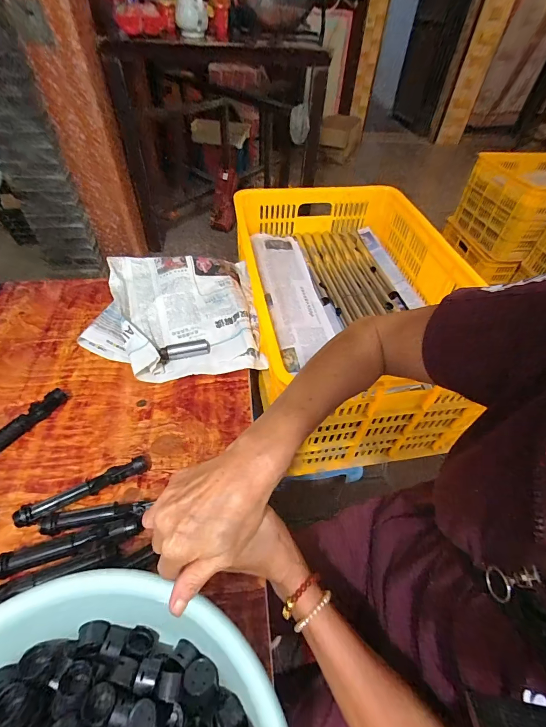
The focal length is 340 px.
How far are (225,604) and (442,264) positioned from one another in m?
0.71

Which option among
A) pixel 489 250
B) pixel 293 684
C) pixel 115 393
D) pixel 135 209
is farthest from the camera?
pixel 135 209

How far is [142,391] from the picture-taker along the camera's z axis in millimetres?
530

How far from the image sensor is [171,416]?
503mm

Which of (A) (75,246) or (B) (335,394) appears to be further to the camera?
(A) (75,246)

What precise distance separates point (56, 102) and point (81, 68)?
0.16 metres

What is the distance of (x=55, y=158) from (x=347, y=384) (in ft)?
5.35

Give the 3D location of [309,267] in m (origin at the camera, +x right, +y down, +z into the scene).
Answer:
(0.089, -0.233, 0.829)

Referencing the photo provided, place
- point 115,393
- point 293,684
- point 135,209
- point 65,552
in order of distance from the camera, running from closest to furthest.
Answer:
1. point 65,552
2. point 293,684
3. point 115,393
4. point 135,209

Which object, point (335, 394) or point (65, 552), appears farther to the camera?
point (65, 552)

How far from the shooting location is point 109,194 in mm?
1588

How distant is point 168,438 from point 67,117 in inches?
61.44

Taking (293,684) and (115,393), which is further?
(115,393)

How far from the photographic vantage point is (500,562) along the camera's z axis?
0.23m

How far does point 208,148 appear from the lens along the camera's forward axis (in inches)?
87.89

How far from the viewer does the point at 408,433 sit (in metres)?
0.65

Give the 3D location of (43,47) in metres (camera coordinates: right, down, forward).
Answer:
(-0.806, -1.113, 1.205)

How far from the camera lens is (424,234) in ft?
2.60

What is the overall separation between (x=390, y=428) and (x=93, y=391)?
50.6 centimetres

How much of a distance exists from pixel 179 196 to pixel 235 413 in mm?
1867

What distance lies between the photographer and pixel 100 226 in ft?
5.36

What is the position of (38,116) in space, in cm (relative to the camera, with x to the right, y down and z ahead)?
(-92.7, -98.1, 135.8)

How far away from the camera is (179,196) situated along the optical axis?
198.6 cm
